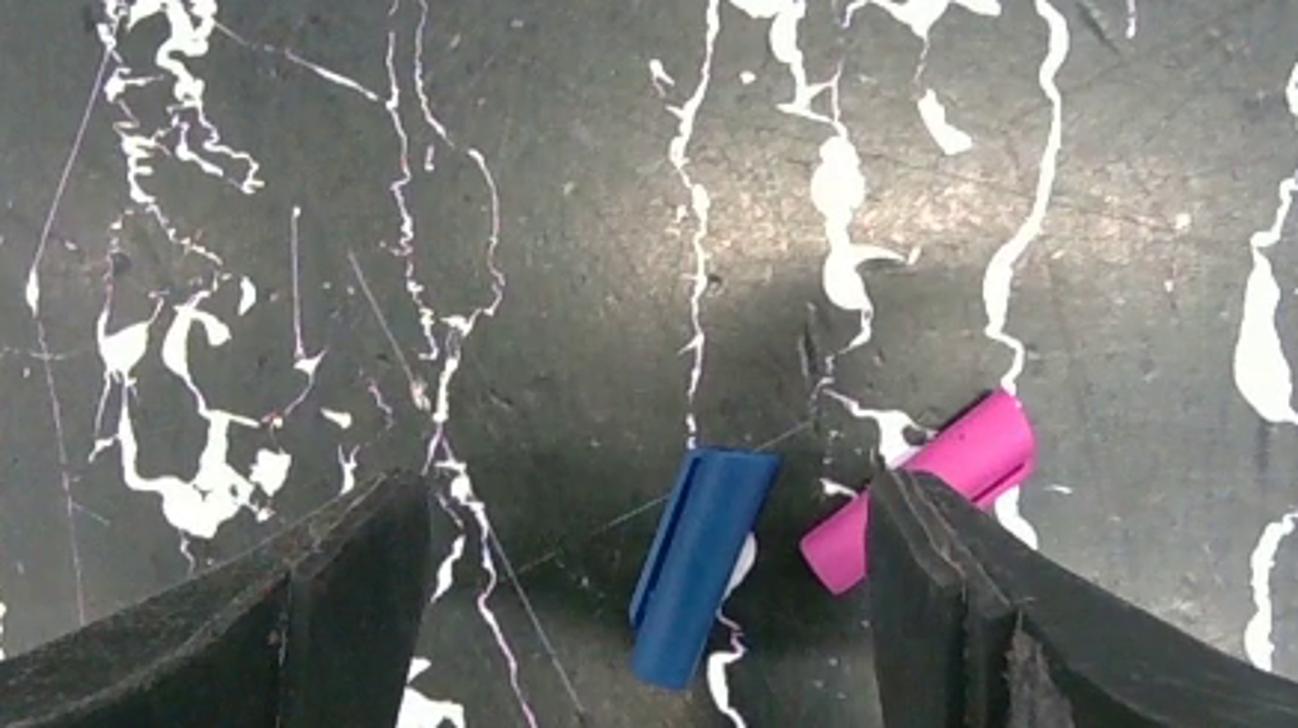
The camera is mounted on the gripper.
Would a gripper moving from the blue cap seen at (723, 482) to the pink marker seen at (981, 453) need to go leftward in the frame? no
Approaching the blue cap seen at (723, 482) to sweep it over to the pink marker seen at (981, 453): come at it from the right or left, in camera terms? left
